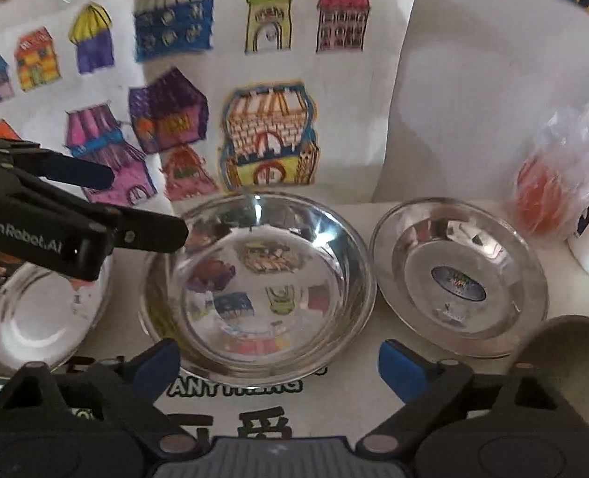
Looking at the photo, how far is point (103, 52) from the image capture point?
0.198 metres

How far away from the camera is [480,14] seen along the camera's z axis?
0.665 feet

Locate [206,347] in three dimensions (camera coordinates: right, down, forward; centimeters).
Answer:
(-6.0, 7.4, 22.1)

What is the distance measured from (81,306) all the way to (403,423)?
25.2cm

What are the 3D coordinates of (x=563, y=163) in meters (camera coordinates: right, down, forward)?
(0.238, -0.070, 0.232)

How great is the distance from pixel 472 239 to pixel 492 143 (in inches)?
3.95

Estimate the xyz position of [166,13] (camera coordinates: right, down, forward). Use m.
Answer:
(-0.085, -0.157, 0.189)

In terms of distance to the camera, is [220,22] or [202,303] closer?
[220,22]

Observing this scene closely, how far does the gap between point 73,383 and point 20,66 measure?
0.264m

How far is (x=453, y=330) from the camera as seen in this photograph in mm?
227

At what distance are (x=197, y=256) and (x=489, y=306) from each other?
23.8 centimetres

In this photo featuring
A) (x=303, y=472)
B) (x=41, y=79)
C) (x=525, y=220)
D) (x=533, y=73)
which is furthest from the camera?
(x=525, y=220)

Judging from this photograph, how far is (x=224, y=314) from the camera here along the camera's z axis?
0.241 m

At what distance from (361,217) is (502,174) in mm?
170

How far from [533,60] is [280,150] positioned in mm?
252

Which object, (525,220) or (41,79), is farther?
(525,220)

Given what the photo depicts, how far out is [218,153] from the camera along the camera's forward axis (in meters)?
0.276

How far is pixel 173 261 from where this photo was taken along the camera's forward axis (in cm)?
25.3

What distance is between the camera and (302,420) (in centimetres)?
18.9

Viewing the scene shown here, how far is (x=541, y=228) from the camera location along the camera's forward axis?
0.908ft

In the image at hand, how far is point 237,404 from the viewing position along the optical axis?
196 mm

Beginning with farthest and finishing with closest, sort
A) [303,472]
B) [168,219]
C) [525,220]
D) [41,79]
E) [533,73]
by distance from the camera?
[525,220] > [533,73] > [41,79] > [168,219] > [303,472]

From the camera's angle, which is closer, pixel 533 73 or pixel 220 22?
pixel 220 22
